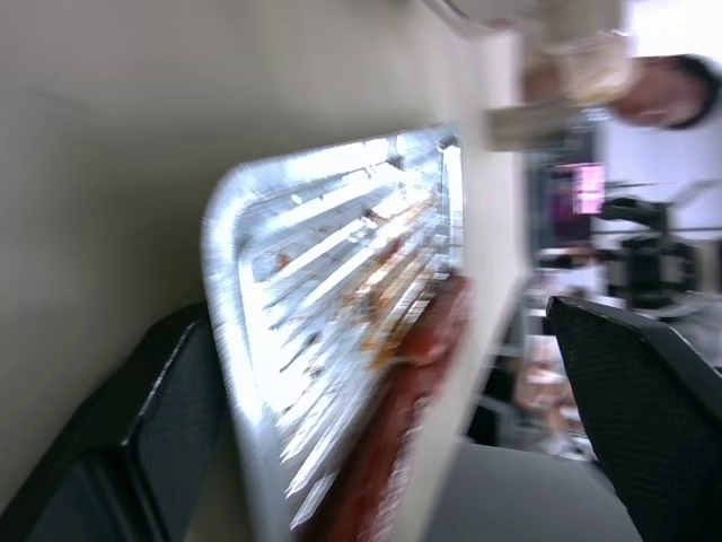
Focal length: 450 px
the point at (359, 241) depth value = 5.4 inches.
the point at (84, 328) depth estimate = 2.8 inches.
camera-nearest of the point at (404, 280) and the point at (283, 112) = The point at (283, 112).
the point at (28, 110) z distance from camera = 2.6 inches.
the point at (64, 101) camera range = 2.7 inches.
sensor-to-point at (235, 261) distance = 3.0 inches.
